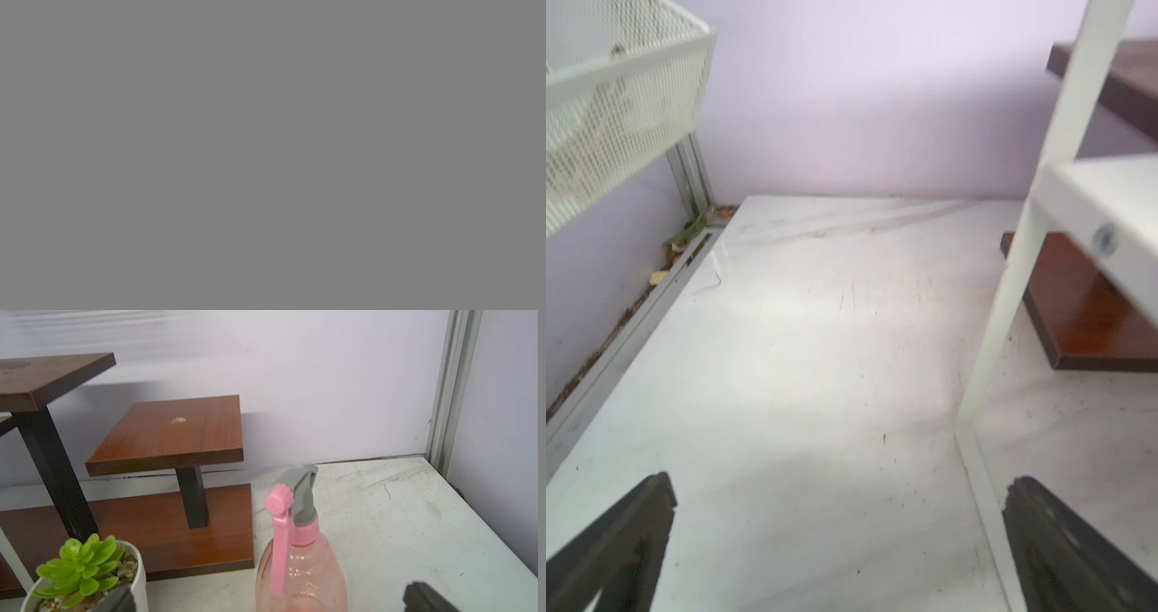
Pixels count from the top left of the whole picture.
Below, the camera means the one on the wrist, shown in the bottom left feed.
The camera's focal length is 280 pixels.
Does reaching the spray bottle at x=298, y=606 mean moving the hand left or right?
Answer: right
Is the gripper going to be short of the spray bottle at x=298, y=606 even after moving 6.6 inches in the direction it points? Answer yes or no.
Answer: no
